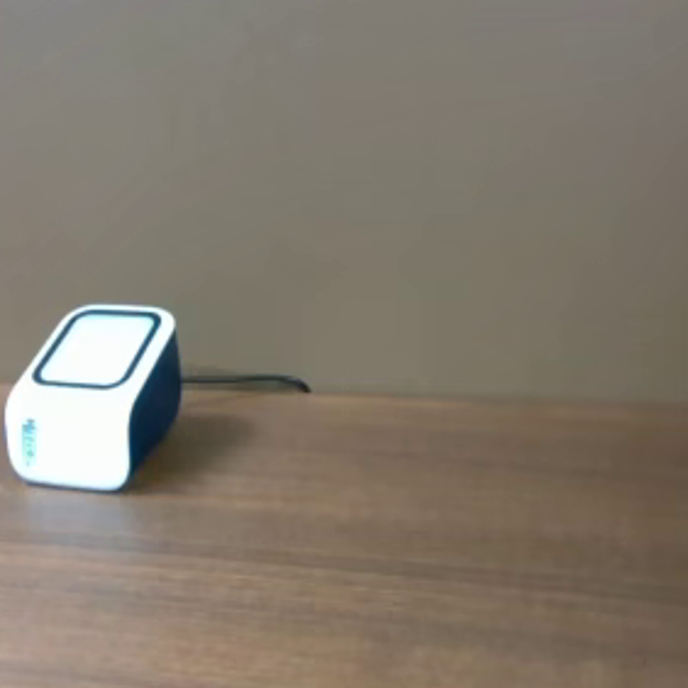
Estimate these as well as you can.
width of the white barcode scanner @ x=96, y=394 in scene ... 11.2 centimetres
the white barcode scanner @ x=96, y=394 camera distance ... 50.0 centimetres
